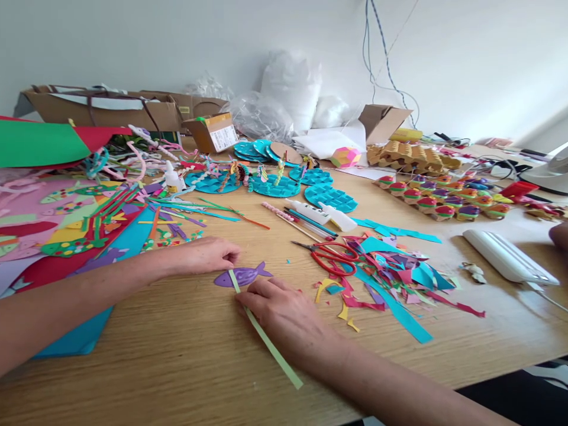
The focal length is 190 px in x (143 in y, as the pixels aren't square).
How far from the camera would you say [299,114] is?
0.830m

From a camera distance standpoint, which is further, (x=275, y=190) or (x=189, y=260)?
(x=275, y=190)

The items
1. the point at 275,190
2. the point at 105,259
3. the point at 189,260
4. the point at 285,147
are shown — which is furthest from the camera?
the point at 285,147

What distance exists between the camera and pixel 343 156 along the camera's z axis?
0.667m

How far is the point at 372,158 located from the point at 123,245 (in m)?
0.865

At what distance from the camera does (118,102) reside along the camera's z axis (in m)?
0.403

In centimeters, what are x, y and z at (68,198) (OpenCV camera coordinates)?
(-41.7, -3.7, 30.1)

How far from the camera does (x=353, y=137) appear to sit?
85.3 centimetres

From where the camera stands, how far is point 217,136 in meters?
0.566

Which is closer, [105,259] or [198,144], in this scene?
[105,259]

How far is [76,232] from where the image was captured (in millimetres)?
262

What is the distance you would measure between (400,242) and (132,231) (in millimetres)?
522

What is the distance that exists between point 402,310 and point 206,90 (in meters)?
1.059

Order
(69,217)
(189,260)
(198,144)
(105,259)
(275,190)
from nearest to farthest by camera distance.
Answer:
(189,260), (105,259), (69,217), (275,190), (198,144)

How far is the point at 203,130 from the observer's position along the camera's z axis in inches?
21.28

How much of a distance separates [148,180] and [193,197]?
0.473 ft

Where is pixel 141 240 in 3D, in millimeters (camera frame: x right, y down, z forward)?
(-242, 62, 283)

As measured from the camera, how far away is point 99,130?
15.33 inches

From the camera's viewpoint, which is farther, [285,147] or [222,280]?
[285,147]

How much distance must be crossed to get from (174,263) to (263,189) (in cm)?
34.2

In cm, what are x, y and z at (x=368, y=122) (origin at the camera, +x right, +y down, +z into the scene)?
(39.2, -57.5, 95.1)

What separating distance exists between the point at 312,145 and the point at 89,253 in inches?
30.45

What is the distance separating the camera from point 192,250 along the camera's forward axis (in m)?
0.203
